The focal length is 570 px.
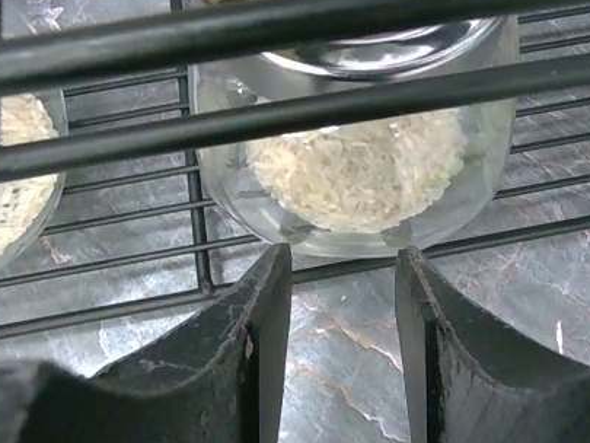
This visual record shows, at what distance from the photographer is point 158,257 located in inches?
8.38

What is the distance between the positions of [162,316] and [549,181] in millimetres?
155

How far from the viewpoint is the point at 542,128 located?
8.63 inches

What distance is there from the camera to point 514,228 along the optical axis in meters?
0.211

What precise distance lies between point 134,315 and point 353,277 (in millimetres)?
81

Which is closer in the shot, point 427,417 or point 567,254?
point 427,417

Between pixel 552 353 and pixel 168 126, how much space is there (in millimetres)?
63

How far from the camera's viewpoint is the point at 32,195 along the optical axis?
200 millimetres

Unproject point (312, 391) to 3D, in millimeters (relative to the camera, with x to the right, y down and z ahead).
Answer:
(6, 60, 205)

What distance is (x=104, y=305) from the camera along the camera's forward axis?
8.59 inches

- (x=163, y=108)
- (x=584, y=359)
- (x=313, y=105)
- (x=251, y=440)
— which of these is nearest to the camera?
(x=313, y=105)

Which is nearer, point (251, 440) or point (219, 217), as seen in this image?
point (251, 440)

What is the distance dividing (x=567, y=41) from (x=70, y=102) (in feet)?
0.680

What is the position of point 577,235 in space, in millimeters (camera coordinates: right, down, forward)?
(108, 6, 209)

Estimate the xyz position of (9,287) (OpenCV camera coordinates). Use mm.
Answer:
(-106, 24, 223)

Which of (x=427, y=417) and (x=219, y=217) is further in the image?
(x=219, y=217)

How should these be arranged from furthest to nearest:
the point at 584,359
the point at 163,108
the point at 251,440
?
the point at 163,108 > the point at 584,359 > the point at 251,440

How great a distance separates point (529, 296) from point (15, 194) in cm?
18.5

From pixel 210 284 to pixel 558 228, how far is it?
0.129 m

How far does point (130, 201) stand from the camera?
0.745 feet

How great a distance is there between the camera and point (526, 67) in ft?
0.256

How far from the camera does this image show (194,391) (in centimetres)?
6.6

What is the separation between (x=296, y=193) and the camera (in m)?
0.151
